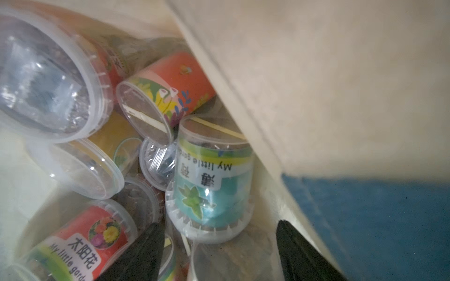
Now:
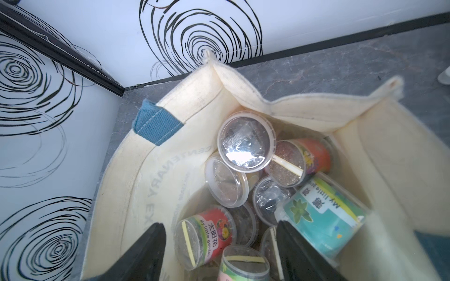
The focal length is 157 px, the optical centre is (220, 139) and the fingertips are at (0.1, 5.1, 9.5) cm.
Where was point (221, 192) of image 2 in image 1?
[81, 185]
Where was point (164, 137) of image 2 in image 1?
out of view
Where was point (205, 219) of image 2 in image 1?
[63, 238]
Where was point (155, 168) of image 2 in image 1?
out of view
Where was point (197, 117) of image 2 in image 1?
out of view
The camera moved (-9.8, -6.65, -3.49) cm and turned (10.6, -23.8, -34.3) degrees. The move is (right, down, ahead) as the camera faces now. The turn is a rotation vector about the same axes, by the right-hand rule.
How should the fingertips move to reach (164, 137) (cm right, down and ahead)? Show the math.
Match in image 1: out of view, so can't triangulate
Estimated depth ~ 16.5 cm
Right of the camera = (x - centre x) * depth / focal length = (164 - 220) * 16.5 / 157 = -5.9 cm
Down from the camera = (y - centre y) * depth / focal length = (137 - 139) * 16.5 / 157 = -0.2 cm
Offset = (right, down, depth) - fingertips = (-5.9, -0.2, 16.5) - (0.1, 5.1, 9.5) = (-6.0, -5.3, 7.0) cm
Between the fingers? no
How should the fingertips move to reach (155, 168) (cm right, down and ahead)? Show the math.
Match in image 1: out of view, so can't triangulate
Estimated depth ~ 18.5 cm
Right of the camera ~ -7.7 cm
Down from the camera ~ 3.1 cm
Offset = (right, down, depth) - fingertips = (-7.7, 3.1, 18.5) - (0.1, 5.1, 9.5) = (-7.8, -2.0, 9.0) cm
Between the fingers? no
